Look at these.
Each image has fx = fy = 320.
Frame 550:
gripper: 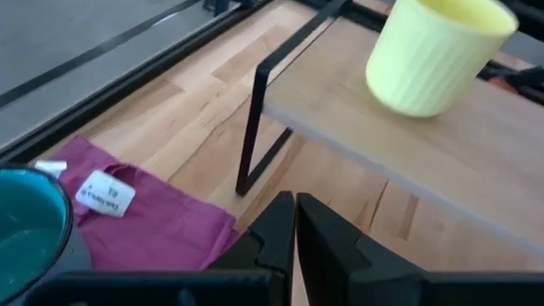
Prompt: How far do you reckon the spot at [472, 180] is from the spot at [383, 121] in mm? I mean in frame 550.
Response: 84

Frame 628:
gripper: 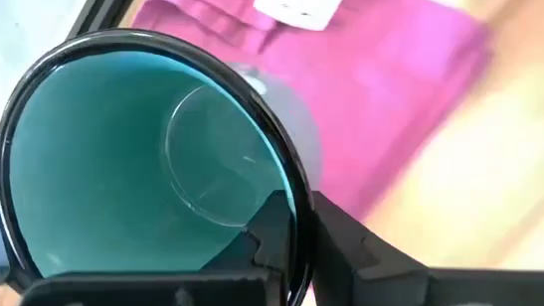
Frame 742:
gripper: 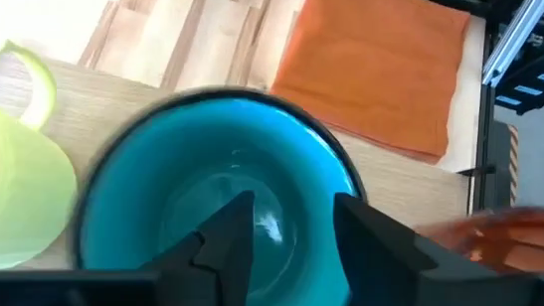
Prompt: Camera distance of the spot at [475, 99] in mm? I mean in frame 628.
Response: 251

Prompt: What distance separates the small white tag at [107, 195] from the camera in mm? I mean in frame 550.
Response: 344

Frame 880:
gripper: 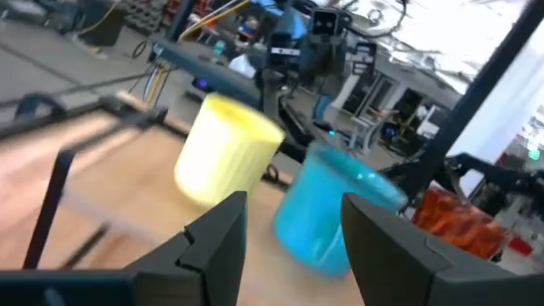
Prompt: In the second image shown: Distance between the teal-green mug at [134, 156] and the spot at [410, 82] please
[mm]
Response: 208

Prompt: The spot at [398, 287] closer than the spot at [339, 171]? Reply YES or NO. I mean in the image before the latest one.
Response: YES

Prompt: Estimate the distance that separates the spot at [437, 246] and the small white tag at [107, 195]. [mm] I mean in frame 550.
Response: 396

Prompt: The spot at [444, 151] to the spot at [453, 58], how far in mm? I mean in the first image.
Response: 81

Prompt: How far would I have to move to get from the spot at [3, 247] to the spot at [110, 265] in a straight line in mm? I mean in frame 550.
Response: 100

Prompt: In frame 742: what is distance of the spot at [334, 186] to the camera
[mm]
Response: 145

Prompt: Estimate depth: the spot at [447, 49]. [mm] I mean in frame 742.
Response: 419

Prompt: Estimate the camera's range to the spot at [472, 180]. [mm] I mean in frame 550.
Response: 262

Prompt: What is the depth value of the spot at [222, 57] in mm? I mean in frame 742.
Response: 415

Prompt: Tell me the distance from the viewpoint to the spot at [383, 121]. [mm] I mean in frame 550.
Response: 286

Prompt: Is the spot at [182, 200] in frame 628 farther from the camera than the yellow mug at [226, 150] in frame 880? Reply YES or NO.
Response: NO

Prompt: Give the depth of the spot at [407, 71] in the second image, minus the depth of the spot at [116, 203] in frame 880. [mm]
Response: -73

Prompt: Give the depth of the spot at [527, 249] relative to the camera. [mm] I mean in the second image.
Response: 262

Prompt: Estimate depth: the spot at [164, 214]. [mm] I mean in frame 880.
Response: 344

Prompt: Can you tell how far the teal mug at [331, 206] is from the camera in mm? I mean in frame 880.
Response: 349

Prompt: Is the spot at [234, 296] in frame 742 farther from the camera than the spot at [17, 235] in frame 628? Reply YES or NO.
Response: NO

